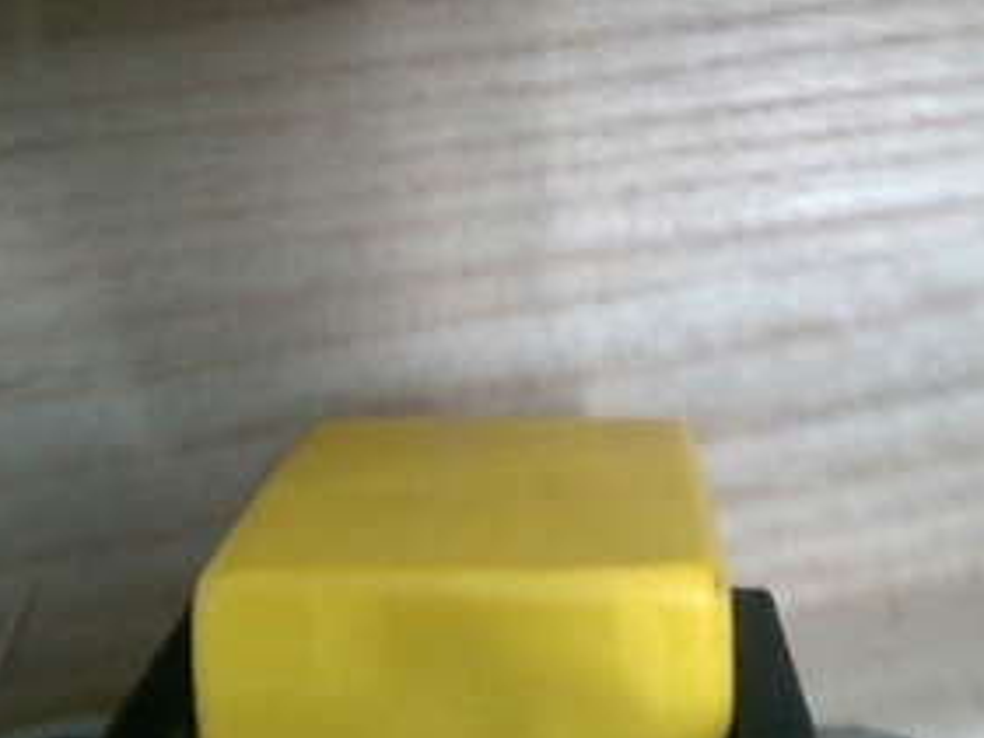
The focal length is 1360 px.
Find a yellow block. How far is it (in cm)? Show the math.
Pixel: (460, 620)
Edge pixels: (201, 711), (730, 711)
Size in the image = 730 - 201 = 529 px
Physical size ≈ 4.8 cm
Depth = focal length · physical size / size in the image = 1360 · 4.8 / 529 = 12.3 cm
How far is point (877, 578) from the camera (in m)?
0.211
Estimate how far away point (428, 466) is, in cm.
15.1
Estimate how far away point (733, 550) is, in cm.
20.7
